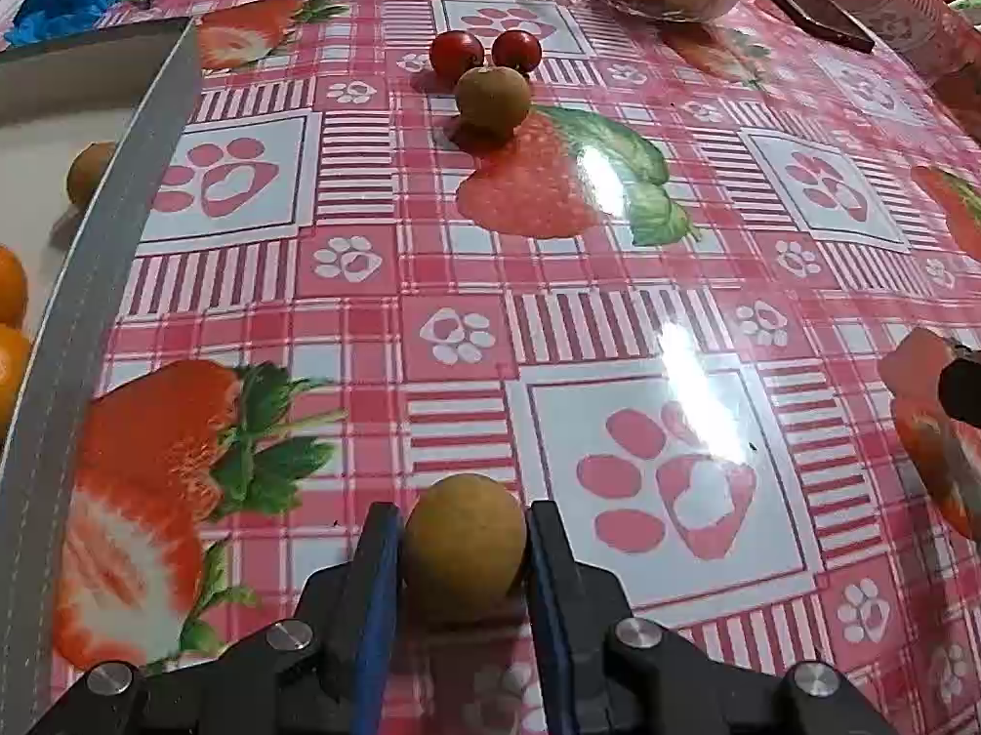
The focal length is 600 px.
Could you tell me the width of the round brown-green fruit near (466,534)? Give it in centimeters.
2.2
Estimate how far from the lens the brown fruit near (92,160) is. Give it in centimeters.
15.6
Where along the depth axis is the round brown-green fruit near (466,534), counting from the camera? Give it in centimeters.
10.2
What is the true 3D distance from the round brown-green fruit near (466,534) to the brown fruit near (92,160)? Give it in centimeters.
16.0
